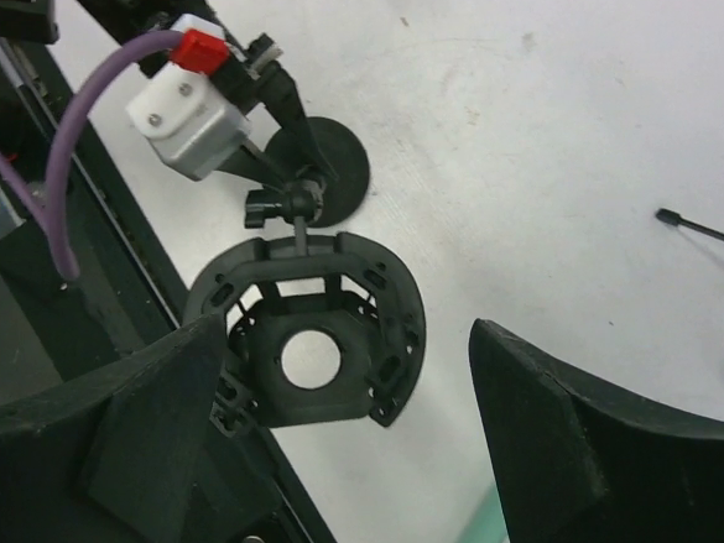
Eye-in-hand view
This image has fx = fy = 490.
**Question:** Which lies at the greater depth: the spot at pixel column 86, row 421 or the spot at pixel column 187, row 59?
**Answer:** I think the spot at pixel column 187, row 59.

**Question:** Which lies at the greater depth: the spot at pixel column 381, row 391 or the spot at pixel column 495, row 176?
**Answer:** I think the spot at pixel column 495, row 176.

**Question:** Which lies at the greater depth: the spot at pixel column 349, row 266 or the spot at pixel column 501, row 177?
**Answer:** I think the spot at pixel column 501, row 177.

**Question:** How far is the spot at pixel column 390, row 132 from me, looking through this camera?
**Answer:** It's roughly 51 cm from the lens.

